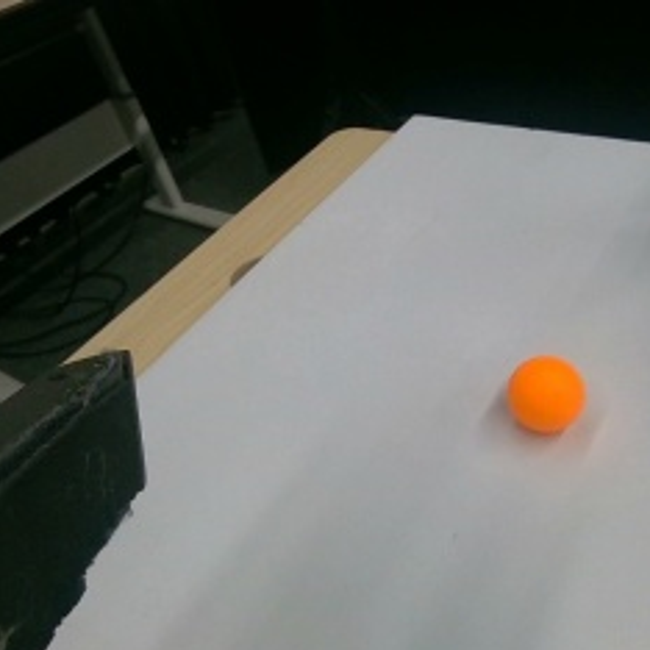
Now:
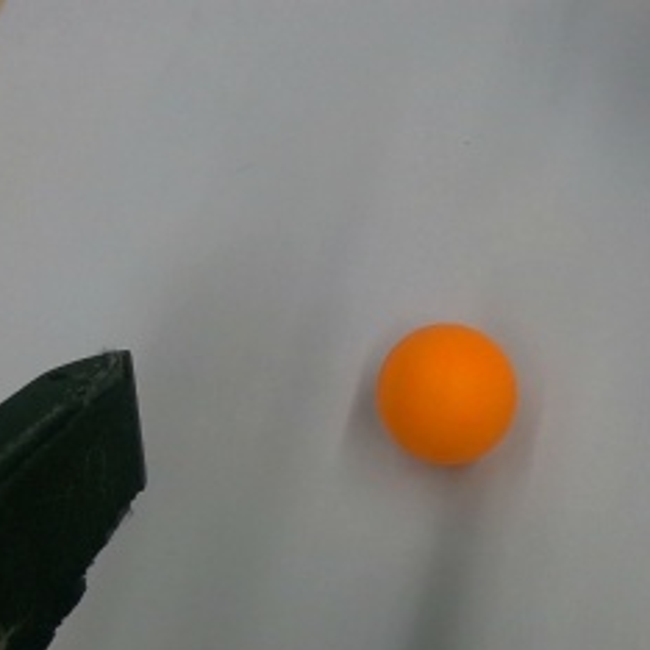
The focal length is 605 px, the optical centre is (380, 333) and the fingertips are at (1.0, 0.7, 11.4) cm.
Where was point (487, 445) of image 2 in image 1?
[560, 427]
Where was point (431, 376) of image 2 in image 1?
[534, 378]
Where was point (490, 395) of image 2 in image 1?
[566, 396]
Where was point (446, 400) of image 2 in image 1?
[540, 391]
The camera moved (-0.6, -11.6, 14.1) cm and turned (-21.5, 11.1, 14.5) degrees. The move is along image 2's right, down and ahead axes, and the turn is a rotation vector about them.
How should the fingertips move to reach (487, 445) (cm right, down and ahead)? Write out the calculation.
In image 1: (560, 427)
Lens distortion: small
With the camera's turn undone = (560, 427) rotated by (21.5, -11.1, -14.5) degrees = (429, 166)
Shift in y = 166 - 445 = -279 px
Pixels from centre = 166 - 333 = -167 px
Depth = (focal length * move down - pixels from centre * move ahead) / shift = (605 * (-11.6) - (-167) * 14.1) / (-279) = (-7018 - (-2354.7)) / (-279) = -4663.3 / (-279) = 16.7 cm
Right of the camera = (x - centre x) * depth / focal length = (487 - 380) * 16.7 / 605 = 3.0 cm
Down from the camera = (y - centre y) * depth / focal length = (445 - 333) * 16.7 / 605 = 3.1 cm
From the fingertips = (right, down, depth) - fingertips = (3.0, 3.1, 16.7) - (1.0, 0.7, 11.4) = (2.0, 2.4, 5.3) cm
Is that point where the fingertips would close? no
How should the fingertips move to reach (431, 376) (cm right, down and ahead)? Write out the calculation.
In image 1: (534, 378)
Lens distortion: small
With the camera's turn undone = (534, 378) rotated by (21.5, -11.1, -14.5) degrees = (395, 122)
Shift in y = 122 - 376 = -254 px
Pixels from centre = 122 - 333 = -211 px
Depth = (focal length * move down - pixels from centre * move ahead) / shift = (605 * (-11.6) - (-211) * 14.1) / (-254) = (-7018 - (-2975.1)) / (-254) = -4042.9 / (-254) = 15.9 cm
Right of the camera = (x - centre x) * depth / focal length = (431 - 380) * 15.9 / 605 = 1.3 cm
Down from the camera = (y - centre y) * depth / focal length = (376 - 333) * 15.9 / 605 = 1.1 cm
From the fingertips = (right, down, depth) - fingertips = (1.3, 1.1, 15.9) - (1.0, 0.7, 11.4) = (0.3, 0.4, 4.5) cm
Is that point where the fingertips would close? no
